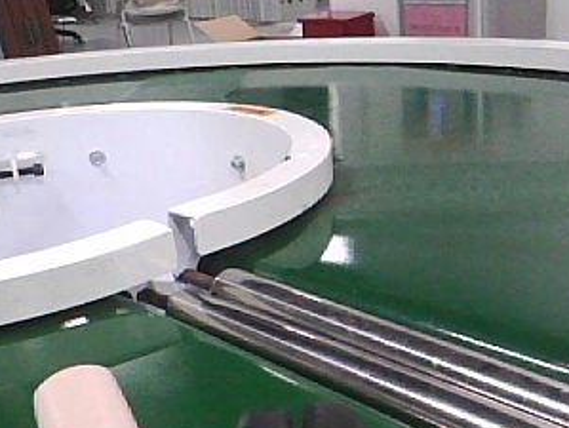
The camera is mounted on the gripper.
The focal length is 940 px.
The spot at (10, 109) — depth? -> 148.2 cm
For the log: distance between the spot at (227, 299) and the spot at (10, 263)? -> 15.0 cm
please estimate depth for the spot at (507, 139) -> 102.4 cm
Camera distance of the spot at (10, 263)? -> 64.7 cm
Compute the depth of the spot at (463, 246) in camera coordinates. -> 72.1 cm
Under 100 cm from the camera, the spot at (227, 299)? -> yes
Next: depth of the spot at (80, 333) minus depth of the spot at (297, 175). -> -17.7 cm
